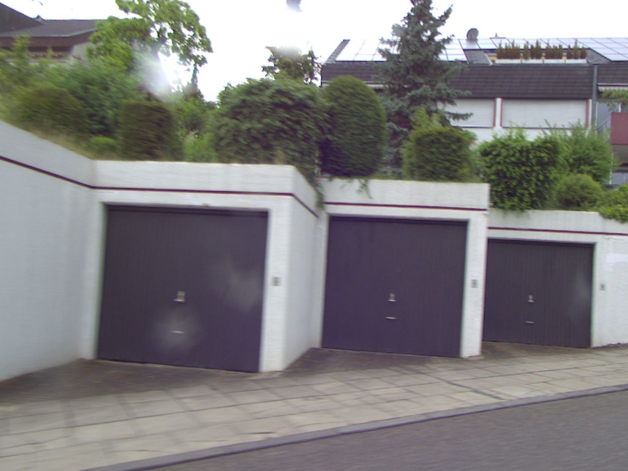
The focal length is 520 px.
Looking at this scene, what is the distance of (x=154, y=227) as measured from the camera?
747 cm

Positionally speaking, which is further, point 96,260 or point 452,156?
point 452,156

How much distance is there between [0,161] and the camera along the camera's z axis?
5956 millimetres

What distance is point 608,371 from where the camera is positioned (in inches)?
278

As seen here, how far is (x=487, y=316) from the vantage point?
36.7 feet

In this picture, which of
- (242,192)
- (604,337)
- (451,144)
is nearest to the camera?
(242,192)

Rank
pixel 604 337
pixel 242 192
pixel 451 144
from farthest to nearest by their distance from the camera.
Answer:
pixel 604 337, pixel 451 144, pixel 242 192

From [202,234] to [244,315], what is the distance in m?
1.22

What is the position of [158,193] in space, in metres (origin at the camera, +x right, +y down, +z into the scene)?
(-2.15, -0.56, 7.37)

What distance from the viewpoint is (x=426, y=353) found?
865cm

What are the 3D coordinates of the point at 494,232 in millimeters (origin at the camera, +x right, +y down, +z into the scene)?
(3869, -64, 11164)

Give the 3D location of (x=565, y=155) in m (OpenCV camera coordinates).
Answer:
(6.12, -1.86, 12.69)

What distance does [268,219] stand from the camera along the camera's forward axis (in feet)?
23.3

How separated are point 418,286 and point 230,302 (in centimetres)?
345

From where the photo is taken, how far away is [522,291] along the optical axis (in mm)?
11094

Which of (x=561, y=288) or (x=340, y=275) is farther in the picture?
(x=561, y=288)

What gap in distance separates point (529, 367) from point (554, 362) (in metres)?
0.77

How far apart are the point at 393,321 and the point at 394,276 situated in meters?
0.75

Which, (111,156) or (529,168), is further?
(529,168)

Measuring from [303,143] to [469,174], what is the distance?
132 inches

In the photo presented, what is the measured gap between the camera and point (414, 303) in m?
8.93

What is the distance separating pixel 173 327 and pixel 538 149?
8.14 m

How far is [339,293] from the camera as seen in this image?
921 cm
